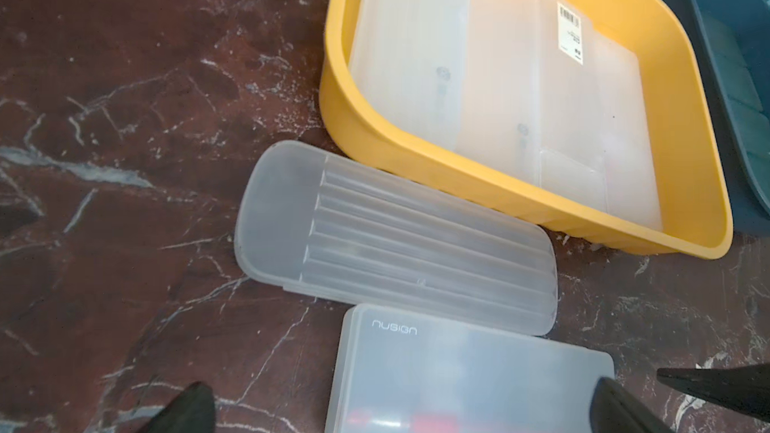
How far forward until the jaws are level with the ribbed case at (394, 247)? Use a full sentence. The forward offset of the ribbed case at (394, 247) from the gripper's fingertips along the gripper's pointing direction is 127 millimetres.
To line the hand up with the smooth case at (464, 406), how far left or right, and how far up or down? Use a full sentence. Before approaching the smooth case at (464, 406), the arm must first move 36 millimetres right and 119 millimetres down.
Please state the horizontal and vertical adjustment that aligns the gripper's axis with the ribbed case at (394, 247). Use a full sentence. The in-plane displacement from the gripper axis to the ribbed case at (394, 247) amounts to 4 millimetres left and 52 millimetres down.
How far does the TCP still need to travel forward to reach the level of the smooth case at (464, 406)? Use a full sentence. The approach-axis offset between the TCP and the smooth case at (464, 406) is 77 millimetres.
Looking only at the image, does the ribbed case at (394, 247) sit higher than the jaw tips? Yes.
